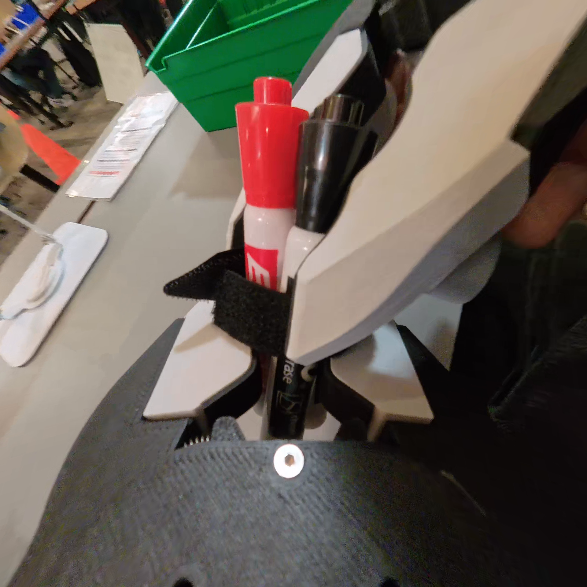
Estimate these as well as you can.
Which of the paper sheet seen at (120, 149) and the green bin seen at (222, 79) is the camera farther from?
paper sheet
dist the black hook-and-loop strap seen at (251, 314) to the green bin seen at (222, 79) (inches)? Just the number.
14.6
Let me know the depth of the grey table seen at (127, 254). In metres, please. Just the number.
0.352
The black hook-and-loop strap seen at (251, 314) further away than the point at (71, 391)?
no
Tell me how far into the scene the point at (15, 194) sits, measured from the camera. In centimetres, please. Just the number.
292.6
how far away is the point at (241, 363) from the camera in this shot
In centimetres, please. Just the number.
7.6
